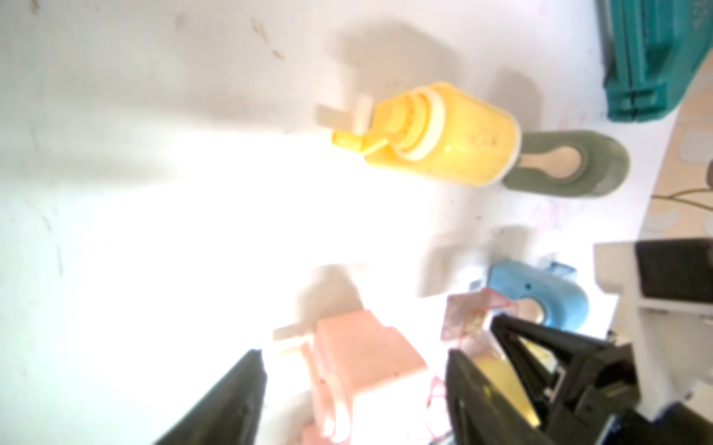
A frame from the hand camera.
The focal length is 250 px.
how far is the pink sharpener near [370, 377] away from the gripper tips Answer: Approximately 7.3 cm.
